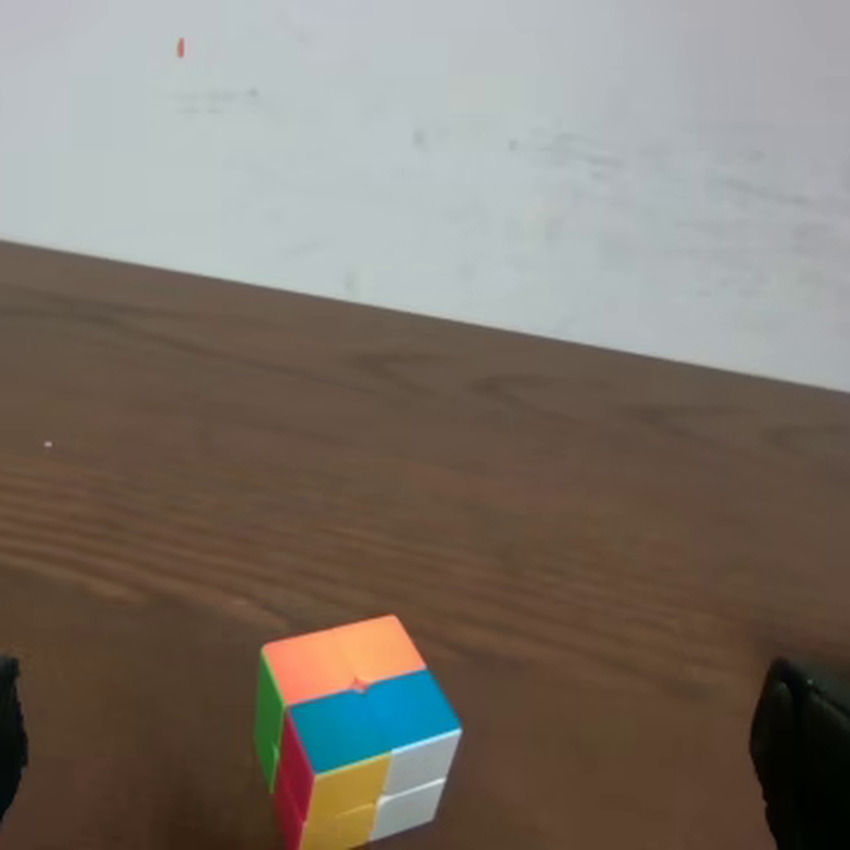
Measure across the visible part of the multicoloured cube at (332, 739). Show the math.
Real size ≈ 6.4 cm
Endpoints: (261, 757), (449, 710)
Apparent size = √((449 - 261)² + (757 - 710)²) = 194 px
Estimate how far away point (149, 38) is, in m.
0.52
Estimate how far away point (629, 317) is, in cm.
59.7
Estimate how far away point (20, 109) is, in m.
0.55
